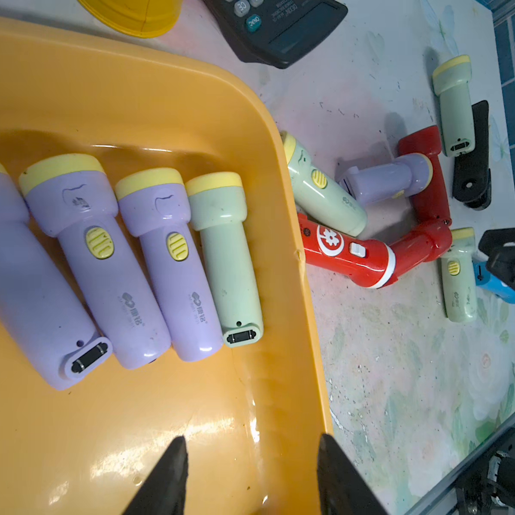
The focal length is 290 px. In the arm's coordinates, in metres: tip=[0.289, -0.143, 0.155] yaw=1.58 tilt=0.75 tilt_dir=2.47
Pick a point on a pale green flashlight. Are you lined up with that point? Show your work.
Pale green flashlight: pixel (228, 263)
Where the gripper would land if it went straight down: (157, 364)
Offset right in the picture ≈ 0.042 m
Offset up in the picture ≈ 0.070 m
Picture right, in the arm's axes = (cos(yaw), sin(yaw)) = (cos(1.58), sin(1.58)) = (-0.009, 1.000)
Picture up, in the arm's axes = (-sin(yaw), cos(yaw)) = (-1.000, -0.009)
Move = offset right × picture right + offset up × picture up = 0.042 × (-0.009, 1.000) + 0.070 × (-1.000, -0.009) = (-0.070, 0.041) m
Target = tip + move = (0.289, -0.143) + (-0.070, 0.041) = (0.219, -0.102) m
Length of the move = √((-0.070)² + 0.041²) = 0.081 m
Lined up (within 0.02 m)? 0.081 ≥ 0.02, so no
